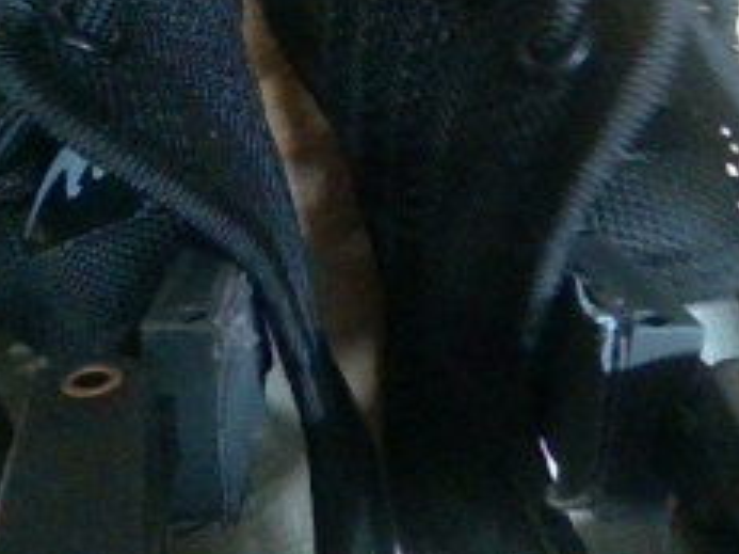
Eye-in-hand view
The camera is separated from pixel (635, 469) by 80 millimetres.
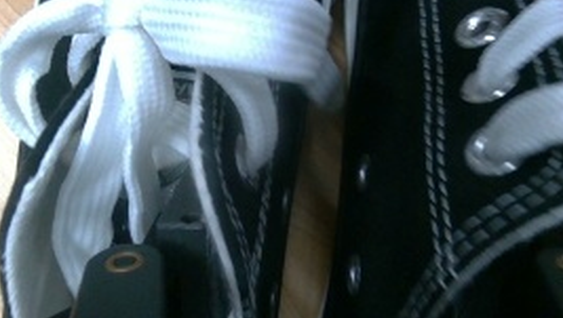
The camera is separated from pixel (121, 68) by 76 millimetres.
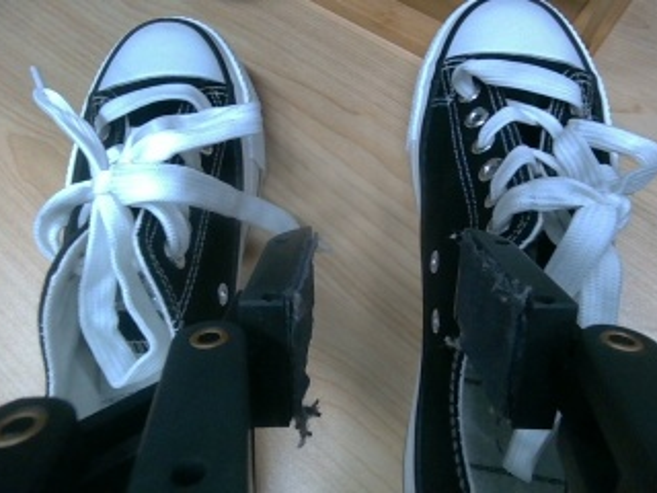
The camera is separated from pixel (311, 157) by 235 millimetres.
